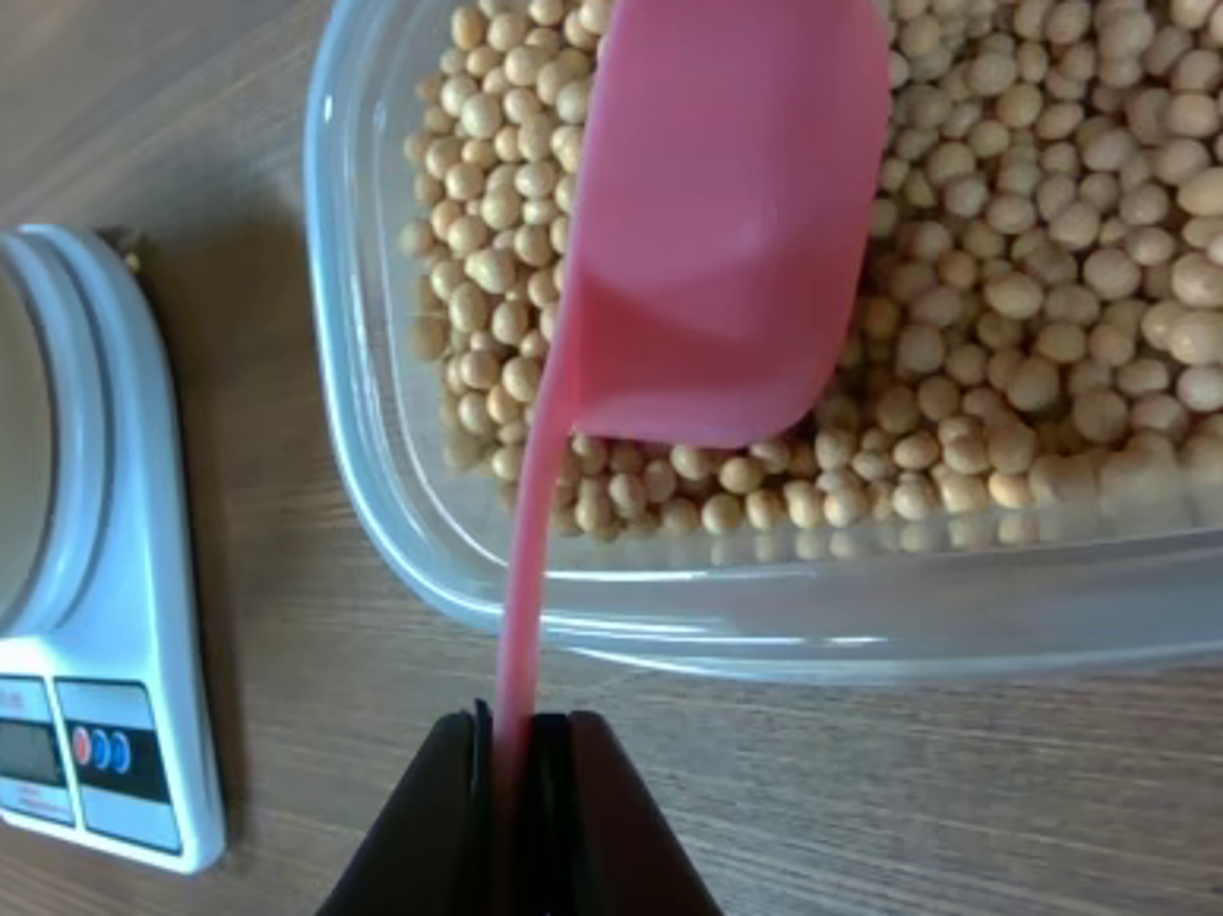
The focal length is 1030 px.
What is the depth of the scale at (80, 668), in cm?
34.6
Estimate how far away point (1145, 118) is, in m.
0.127
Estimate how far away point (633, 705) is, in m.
0.217
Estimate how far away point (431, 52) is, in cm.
16.4
